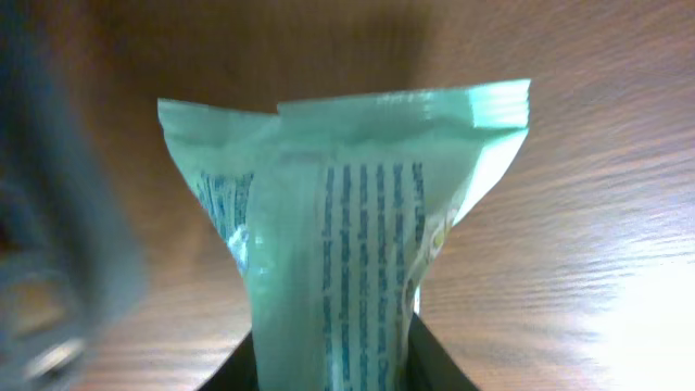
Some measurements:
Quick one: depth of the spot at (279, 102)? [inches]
Depth: 5.7 inches.
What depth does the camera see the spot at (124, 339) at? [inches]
8.7 inches or so.
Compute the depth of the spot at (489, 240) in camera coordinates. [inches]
It's about 5.2 inches away.
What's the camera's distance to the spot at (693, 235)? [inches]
4.4 inches from the camera.
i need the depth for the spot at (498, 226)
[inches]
Depth: 5.1 inches.
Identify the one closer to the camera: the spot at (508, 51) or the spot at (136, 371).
That would be the spot at (508, 51).
